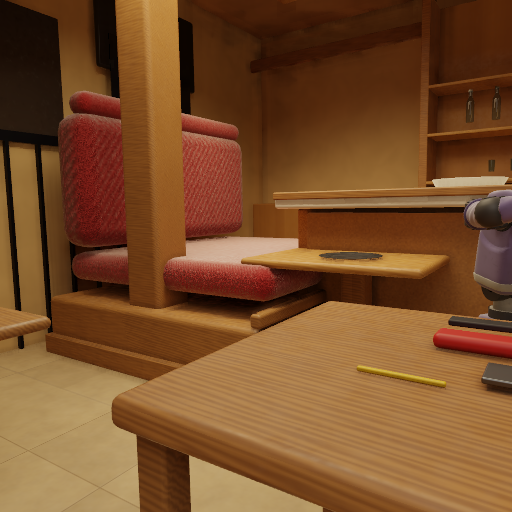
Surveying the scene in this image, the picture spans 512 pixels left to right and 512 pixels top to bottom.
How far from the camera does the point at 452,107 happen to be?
14.876 ft

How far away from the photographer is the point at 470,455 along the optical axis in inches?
22.29

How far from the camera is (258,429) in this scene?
641 mm

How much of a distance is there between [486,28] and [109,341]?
4.399 metres

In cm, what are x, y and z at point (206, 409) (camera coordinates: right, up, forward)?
(-7.8, -24.1, 70.7)

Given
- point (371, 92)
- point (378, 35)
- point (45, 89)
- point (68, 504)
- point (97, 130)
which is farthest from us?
point (371, 92)

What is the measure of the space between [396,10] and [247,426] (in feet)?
18.370

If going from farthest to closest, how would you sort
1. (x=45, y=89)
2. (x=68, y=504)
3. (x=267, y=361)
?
1. (x=45, y=89)
2. (x=68, y=504)
3. (x=267, y=361)

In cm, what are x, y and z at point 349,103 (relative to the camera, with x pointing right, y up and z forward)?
(114.2, 186.2, 549.7)

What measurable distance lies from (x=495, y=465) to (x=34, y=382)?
2872mm

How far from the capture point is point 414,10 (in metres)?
4.981

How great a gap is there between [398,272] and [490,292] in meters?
0.651

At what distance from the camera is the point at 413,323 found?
3.902 ft

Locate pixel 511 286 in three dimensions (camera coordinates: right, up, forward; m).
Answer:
(0.809, -0.097, 1.425)

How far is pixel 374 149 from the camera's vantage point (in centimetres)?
538.5

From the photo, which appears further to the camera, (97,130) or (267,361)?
(97,130)

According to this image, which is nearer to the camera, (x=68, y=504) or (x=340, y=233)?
(x=68, y=504)

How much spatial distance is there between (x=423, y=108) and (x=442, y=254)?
2.259 meters

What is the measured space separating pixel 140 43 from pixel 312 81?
3434 millimetres

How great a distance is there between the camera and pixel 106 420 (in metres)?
2.295

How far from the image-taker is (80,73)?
3.846m

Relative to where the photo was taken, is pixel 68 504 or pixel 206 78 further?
pixel 206 78

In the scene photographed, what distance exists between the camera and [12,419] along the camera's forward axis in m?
2.324
